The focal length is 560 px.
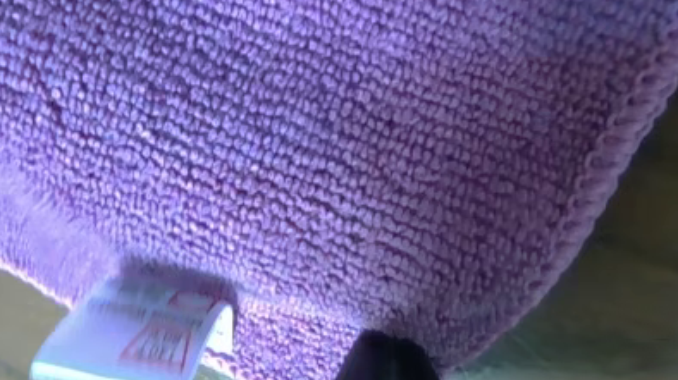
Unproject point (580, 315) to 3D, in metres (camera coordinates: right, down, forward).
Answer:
(0.037, 0.019, 0.082)

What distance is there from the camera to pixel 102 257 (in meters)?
0.102

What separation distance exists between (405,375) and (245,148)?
0.039 meters

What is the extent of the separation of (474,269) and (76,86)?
66 millimetres

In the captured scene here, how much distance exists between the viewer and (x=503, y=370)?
9.2 cm

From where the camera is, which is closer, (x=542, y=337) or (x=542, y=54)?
(x=542, y=54)

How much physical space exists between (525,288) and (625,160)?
0.024m

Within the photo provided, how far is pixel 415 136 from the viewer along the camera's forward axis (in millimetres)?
76

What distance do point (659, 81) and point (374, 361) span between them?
53 mm

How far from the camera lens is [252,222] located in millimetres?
88

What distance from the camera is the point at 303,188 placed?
84mm

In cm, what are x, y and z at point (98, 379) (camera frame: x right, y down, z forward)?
(-3.7, 2.9, 8.9)

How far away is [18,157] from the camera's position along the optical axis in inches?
3.77

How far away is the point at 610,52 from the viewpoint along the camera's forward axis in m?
0.063

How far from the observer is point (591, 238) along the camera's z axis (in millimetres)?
76

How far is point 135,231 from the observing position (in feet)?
0.316

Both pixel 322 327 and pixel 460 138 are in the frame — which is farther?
pixel 322 327

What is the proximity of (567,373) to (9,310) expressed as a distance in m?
0.114

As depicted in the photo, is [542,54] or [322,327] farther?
[322,327]

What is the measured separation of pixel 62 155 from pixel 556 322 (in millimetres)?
82

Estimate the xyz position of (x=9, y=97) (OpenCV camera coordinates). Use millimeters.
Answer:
(-51, -15, 90)
